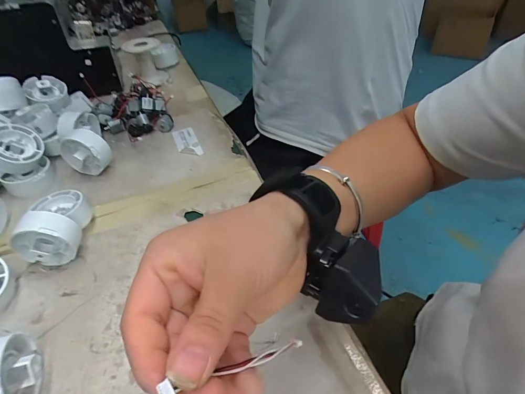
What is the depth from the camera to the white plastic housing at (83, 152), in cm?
39.6
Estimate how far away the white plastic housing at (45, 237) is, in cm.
30.2
